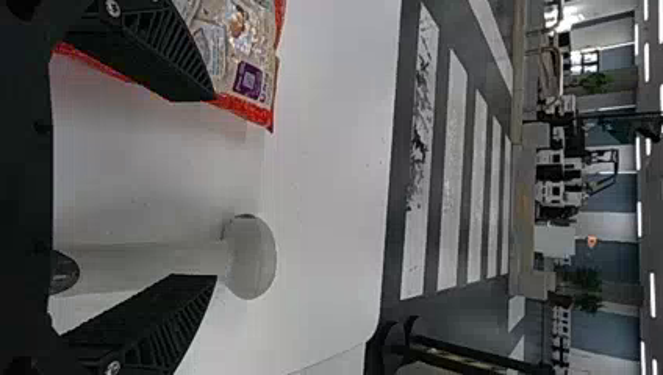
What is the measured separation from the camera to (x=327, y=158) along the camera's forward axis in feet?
1.46

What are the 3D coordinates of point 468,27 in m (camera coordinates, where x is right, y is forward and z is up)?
(1.440, 3.698, 1.743)

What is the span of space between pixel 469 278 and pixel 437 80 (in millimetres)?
2195

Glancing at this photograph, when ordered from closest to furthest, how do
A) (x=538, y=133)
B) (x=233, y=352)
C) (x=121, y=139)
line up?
(x=121, y=139)
(x=233, y=352)
(x=538, y=133)

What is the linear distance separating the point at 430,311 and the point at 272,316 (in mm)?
2736

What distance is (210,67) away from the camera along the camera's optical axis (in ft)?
0.83

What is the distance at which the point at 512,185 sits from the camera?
5.89 meters

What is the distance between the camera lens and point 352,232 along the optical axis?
19.36 inches

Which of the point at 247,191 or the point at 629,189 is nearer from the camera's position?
the point at 247,191

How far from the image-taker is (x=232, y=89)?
27.2 cm

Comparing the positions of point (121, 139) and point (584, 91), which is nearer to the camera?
point (121, 139)

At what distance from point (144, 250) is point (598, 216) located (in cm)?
1566.5

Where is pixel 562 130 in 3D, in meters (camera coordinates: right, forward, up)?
(5.276, 7.892, 1.305)

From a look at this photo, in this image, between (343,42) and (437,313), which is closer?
(343,42)

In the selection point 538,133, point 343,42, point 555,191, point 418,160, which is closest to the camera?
point 343,42

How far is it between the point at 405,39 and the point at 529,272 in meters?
5.43

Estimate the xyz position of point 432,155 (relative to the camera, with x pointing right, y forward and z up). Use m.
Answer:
(0.794, 2.825, 0.255)

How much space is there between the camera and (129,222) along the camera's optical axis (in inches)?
9.87

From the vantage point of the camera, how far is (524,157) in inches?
253.08

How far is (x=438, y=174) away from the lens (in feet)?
9.65

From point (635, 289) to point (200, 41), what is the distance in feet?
52.08

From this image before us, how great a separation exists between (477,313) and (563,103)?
6.42 metres

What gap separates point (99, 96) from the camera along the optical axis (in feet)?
0.77
